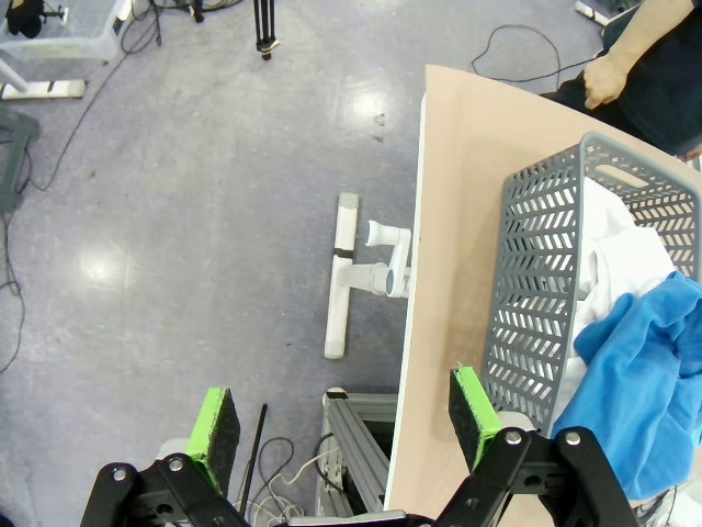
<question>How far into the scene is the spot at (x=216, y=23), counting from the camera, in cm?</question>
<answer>114.5</answer>
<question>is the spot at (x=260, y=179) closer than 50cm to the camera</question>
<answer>no</answer>
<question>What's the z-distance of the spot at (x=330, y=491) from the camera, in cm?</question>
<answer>105.1</answer>
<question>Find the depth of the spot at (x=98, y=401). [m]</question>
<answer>1.084</answer>
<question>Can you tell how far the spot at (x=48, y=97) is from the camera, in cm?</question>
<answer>99.8</answer>
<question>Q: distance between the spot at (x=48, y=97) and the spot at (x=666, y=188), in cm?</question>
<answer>162.8</answer>
